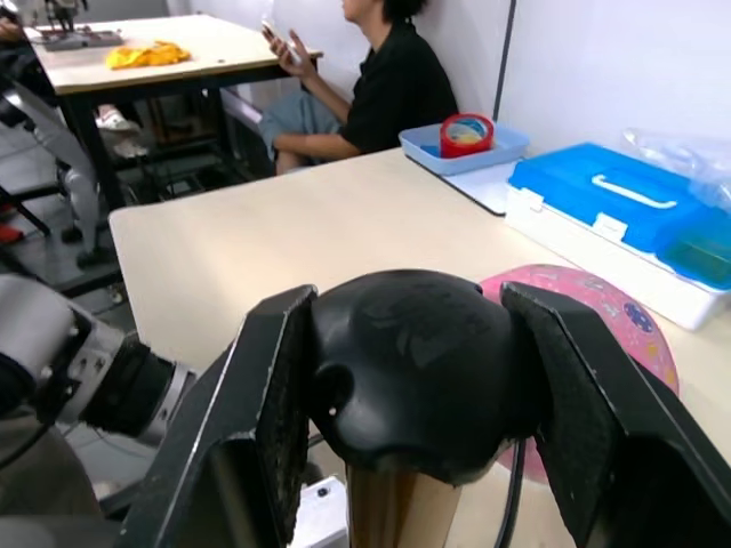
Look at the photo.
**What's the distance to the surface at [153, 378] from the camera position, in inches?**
~12.1 inches.

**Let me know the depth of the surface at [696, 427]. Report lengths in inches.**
~2.3 inches.

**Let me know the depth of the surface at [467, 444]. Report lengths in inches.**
~2.7 inches.

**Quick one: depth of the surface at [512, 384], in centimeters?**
~7.4 centimeters.

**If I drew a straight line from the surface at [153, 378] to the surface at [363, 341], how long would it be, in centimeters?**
~28.2 centimeters.

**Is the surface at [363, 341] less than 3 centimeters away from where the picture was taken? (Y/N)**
N.

